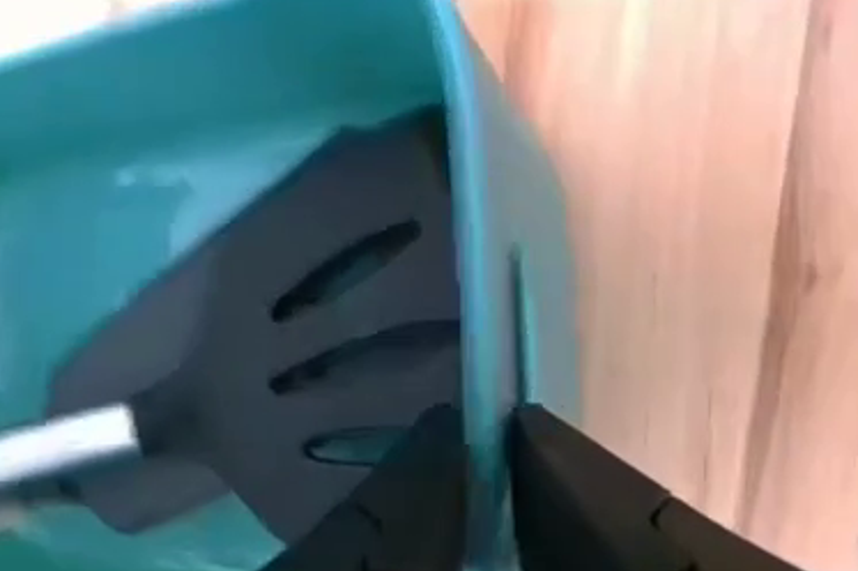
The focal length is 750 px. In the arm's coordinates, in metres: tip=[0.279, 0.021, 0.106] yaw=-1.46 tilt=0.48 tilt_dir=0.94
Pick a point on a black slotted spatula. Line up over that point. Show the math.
Black slotted spatula: at (311, 341)
Where the gripper would land: (599, 366)
Offset right in the picture ≈ -0.068 m
Offset up in the picture ≈ 0.009 m
Picture right, in the arm's axes = (cos(yaw), sin(yaw)) = (cos(-1.46), sin(-1.46)) = (0.111, -0.994)
Picture up, in the arm's axes = (-sin(yaw), cos(yaw)) = (0.994, 0.111)
Move = offset right · picture right + offset up · picture up = -0.068 · (0.111, -0.994) + 0.009 · (0.994, 0.111) = (0.001, 0.069) m
Target = tip + move = (0.279, 0.021) + (0.001, 0.069) = (0.280, 0.090) m
Length of the move = √(0.001² + 0.069²) = 0.069 m
Lined up to begin with (within 0.02 m)? 0.069 ≥ 0.02, so no
